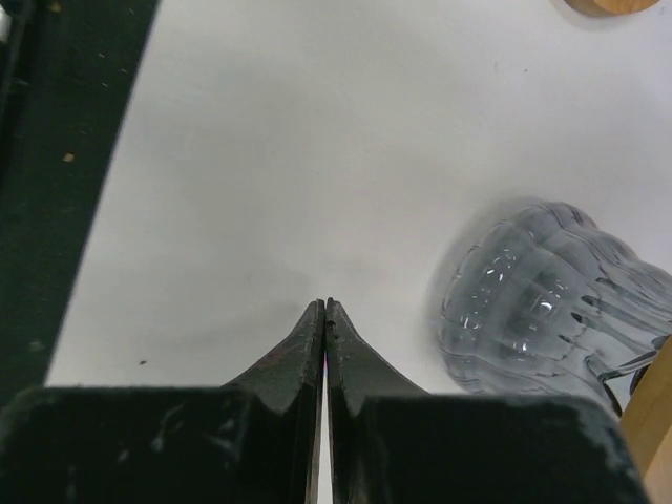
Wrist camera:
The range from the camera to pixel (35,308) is 127 mm.
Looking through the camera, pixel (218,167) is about 137 mm away.
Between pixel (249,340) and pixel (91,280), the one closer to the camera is pixel (91,280).
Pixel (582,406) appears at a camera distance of 34 mm.
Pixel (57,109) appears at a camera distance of 112 mm.
